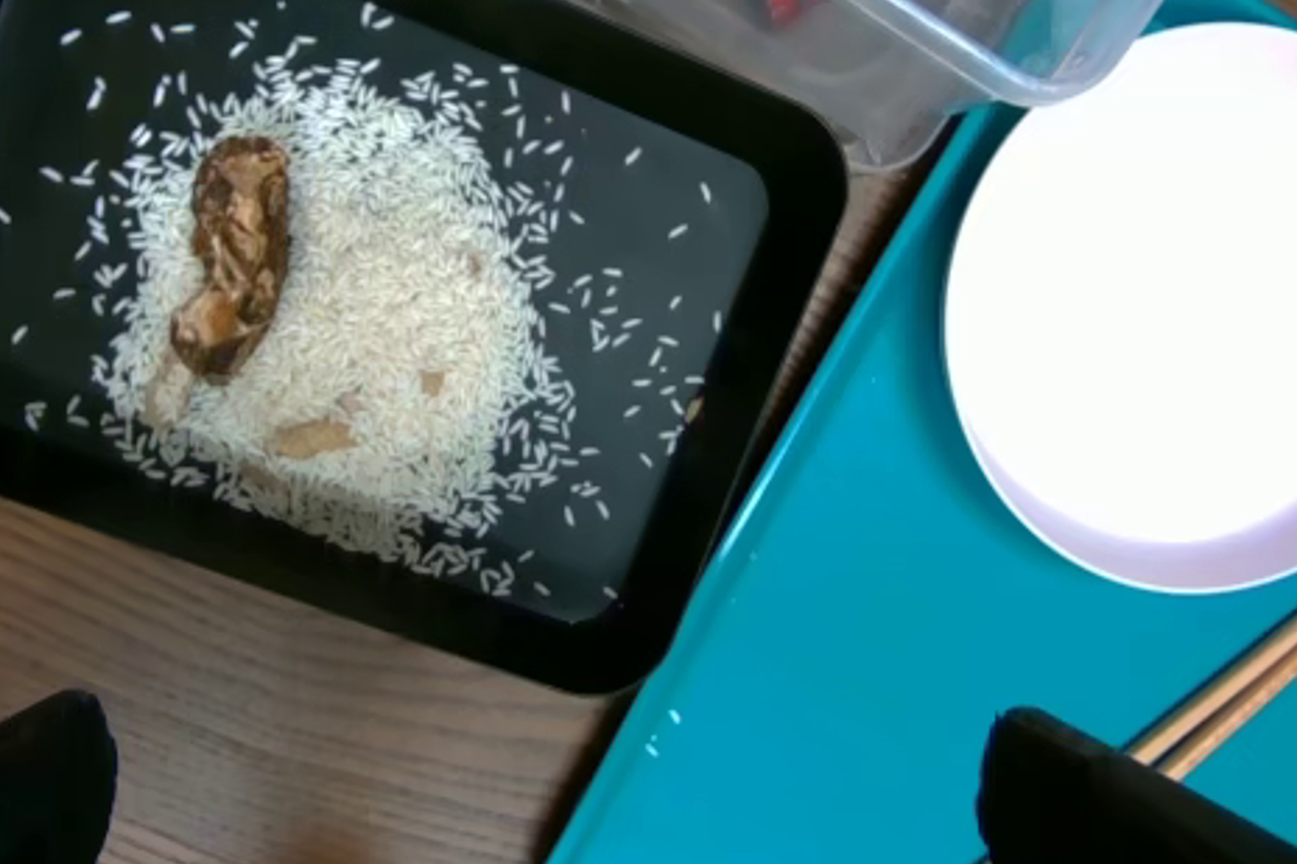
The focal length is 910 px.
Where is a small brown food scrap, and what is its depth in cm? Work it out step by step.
Position in the image: (222, 322)
Edge pixels: (215, 382), (255, 139)
Size in the image = √((255 − 215)² + (382 − 139)²) = 246 px
Real size ≈ 7.4 cm
Distance = focal length × real size ÷ size in the image = 910 × 7.4 ÷ 246 = 27.4 cm
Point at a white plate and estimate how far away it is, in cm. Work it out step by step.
Position in the image: (1197, 283)
Edge pixels: (1193, 29), (1193, 591)
Size in the image = 591 − 29 = 562 px
Real size ≈ 18.7 cm
Distance = focal length × real size ÷ size in the image = 910 × 18.7 ÷ 562 = 30.3 cm
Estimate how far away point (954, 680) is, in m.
0.32
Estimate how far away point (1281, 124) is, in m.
0.30
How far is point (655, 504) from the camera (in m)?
0.31
